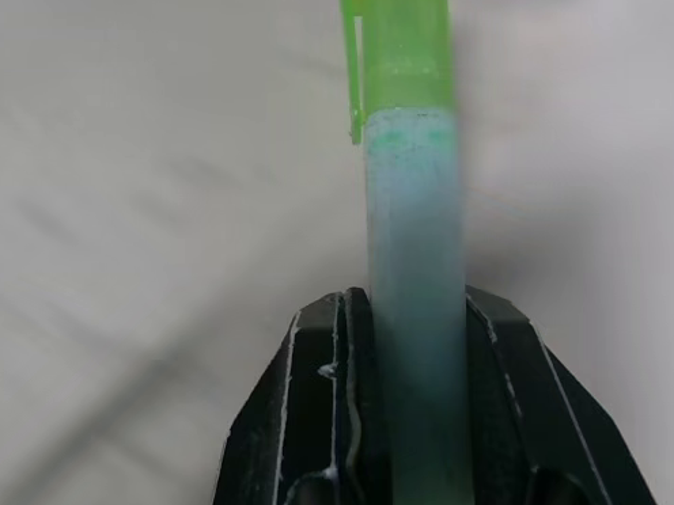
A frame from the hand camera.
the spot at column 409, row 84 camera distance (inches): 3.5
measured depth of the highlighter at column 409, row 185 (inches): 3.3
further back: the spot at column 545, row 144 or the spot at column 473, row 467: spot at column 545, row 144
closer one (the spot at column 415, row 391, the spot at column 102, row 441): spot at column 415, row 391
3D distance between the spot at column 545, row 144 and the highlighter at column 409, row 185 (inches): 2.2
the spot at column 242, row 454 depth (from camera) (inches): 2.4
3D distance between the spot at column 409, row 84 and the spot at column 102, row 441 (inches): 3.4
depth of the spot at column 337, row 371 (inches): 2.6
